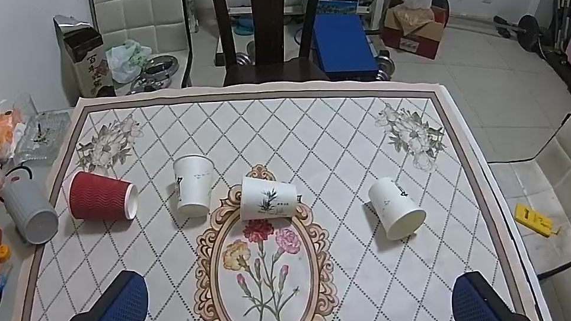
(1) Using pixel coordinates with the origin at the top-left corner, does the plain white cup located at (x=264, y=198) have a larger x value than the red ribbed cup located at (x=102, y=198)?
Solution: yes
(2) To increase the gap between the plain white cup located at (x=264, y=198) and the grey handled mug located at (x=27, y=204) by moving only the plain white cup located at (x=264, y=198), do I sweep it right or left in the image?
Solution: right
